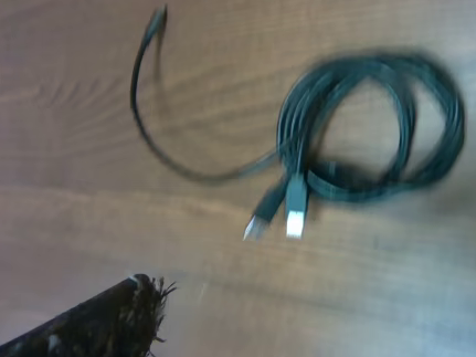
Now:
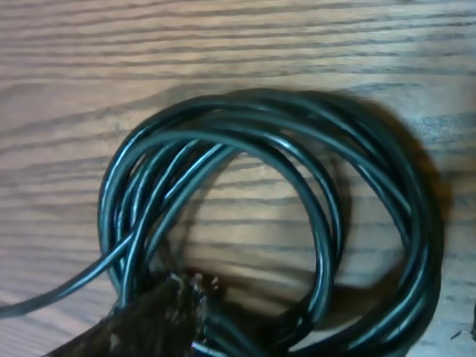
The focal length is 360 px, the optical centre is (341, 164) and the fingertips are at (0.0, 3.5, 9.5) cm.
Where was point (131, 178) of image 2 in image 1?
[299, 100]
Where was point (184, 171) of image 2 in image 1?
[328, 94]
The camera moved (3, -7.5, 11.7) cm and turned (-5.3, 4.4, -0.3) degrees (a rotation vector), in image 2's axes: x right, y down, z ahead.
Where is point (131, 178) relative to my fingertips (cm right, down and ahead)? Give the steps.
In image 1: (299, 100)
Lens distortion: small
Without the rotation = (299, 100) rotated by (5.3, -4.4, 0.3) degrees = (270, 64)
Shift in x = 270 - 131 = 139 px
Pixels from centre = 270 - 341 = -71 px
Depth = (focal length * move right - pixels from centre * move ahead) / shift = (360 * 3 - (-71) * 11.7) / 139 = (1080 - (-830.7)) / 139 = 1910.7 / 139 = 13.7 cm
Right of the camera = (x - centre x) * depth / focal length = (131 - 341) * 13.7 / 360 = -8.0 cm
Down from the camera = (y - centre y) * depth / focal length = (178 - 164) * 13.7 / 360 = 0.5 cm
Offset = (right, down, depth) - fingertips = (-8.0, 0.5, 13.7) - (0.0, 3.5, 9.5) = (-8.0, -3.0, 4.2) cm
Is that point where the fingertips would close? no
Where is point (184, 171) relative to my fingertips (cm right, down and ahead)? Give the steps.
In image 1: (328, 94)
Lens distortion: small
Without the rotation = (328, 94) rotated by (5.3, -4.4, 0.3) degrees = (300, 58)
Shift in x = 300 - 184 = 116 px
Pixels from centre = 300 - 341 = -41 px
Depth = (focal length * move right - pixels from centre * move ahead) / shift = (360 * 3 - (-41) * 11.7) / 116 = (1080 - (-479.7)) / 116 = 1559.7 / 116 = 13.4 cm
Right of the camera = (x - centre x) * depth / focal length = (184 - 341) * 13.4 / 360 = -5.8 cm
Down from the camera = (y - centre y) * depth / focal length = (171 - 164) * 13.4 / 360 = 0.3 cm
Offset = (right, down, depth) - fingertips = (-5.8, 0.3, 13.4) - (0.0, 3.5, 9.5) = (-5.8, -3.2, 3.9) cm
Is that point where the fingertips would close? no
